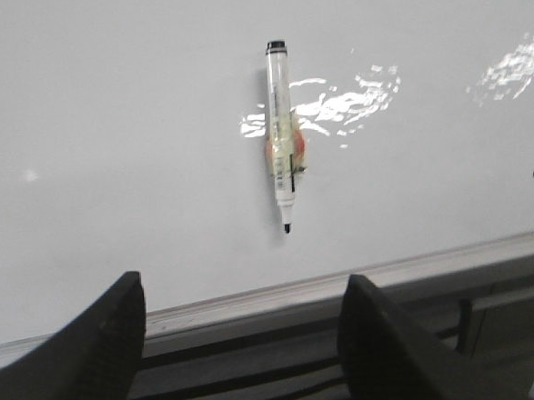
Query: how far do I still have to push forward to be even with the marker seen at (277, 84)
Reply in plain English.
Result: Along the gripper's pointing direction, the marker seen at (277, 84) lies ahead of the fingertips by 22.2 cm.
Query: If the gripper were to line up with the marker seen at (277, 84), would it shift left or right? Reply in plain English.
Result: To grasp the marker seen at (277, 84), the jaws have to slide right.
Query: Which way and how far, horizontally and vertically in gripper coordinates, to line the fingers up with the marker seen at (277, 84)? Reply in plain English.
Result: Aligning the claw with the marker seen at (277, 84) in the tool frame takes 2.8 cm right and 2.3 cm up.
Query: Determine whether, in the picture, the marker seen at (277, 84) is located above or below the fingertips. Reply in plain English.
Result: In the picture, the marker seen at (277, 84) is above the fingertips.
